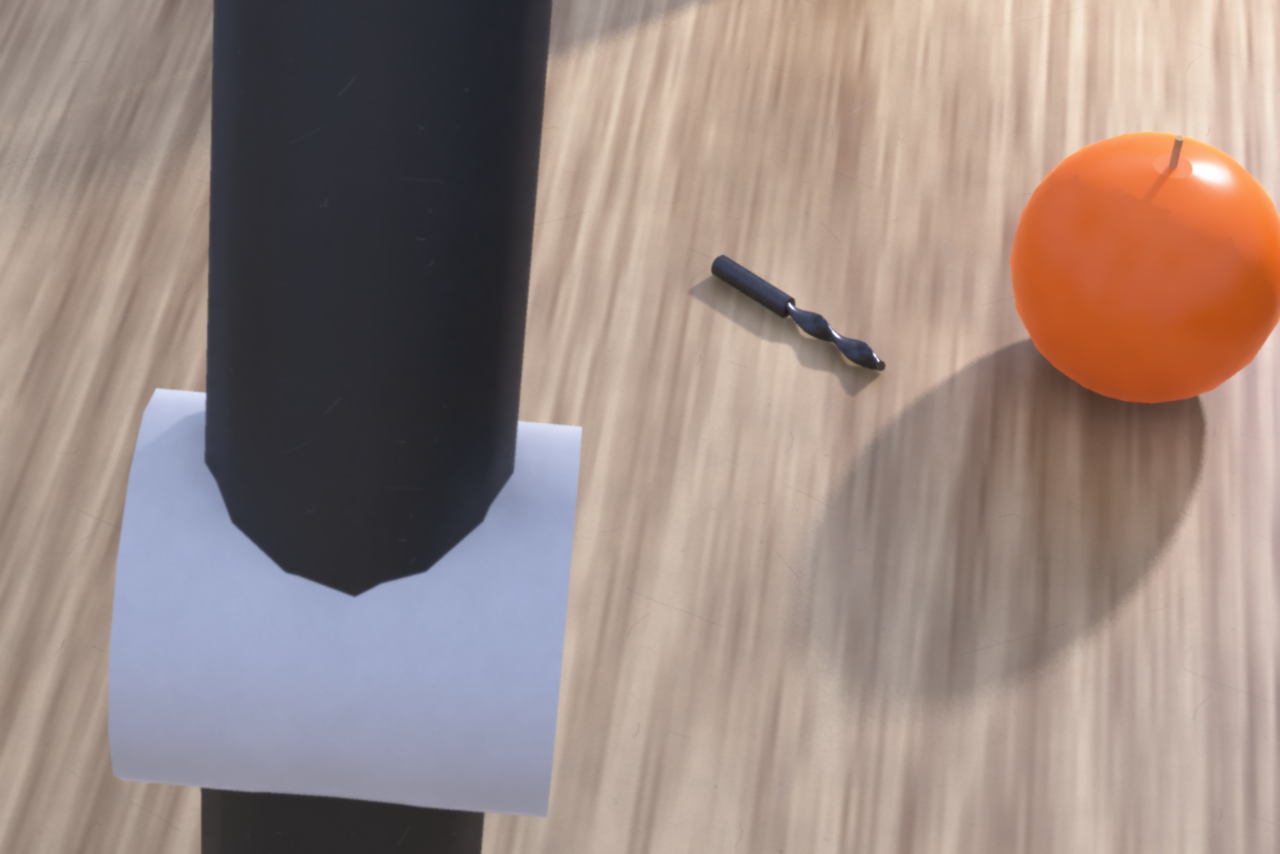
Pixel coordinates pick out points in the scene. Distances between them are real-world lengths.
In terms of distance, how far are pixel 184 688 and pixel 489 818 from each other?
0.23 meters

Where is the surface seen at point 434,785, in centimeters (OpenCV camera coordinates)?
(-4.0, 7.0, 64.8)

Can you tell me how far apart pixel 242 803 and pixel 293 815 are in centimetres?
1.3

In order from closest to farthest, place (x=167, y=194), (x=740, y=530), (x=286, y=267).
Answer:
(x=286, y=267) → (x=740, y=530) → (x=167, y=194)

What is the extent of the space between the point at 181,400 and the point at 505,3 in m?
0.13

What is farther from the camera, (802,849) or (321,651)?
(802,849)

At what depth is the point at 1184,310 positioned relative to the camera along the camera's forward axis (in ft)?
3.13

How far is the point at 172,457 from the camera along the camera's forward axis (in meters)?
0.64

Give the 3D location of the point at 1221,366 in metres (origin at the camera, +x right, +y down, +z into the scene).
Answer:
(0.170, -0.018, 0.971)

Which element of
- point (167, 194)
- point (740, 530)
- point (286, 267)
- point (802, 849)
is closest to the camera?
point (286, 267)

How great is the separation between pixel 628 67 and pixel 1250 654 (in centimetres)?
31.4

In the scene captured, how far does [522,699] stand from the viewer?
2.074 ft

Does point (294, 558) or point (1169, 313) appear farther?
point (1169, 313)

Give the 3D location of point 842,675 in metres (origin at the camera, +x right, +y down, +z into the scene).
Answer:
(0.055, 0.068, 0.907)

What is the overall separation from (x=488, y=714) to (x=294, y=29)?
14.3 centimetres

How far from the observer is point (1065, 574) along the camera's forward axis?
94.4 centimetres

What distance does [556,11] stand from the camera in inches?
44.65

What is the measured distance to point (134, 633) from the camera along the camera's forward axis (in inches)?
24.76

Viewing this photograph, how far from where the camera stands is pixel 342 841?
0.67 m

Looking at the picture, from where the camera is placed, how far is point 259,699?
633 millimetres

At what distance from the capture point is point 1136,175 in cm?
96.5

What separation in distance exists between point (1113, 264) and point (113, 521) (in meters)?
0.29

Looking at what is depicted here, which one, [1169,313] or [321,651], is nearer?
[321,651]
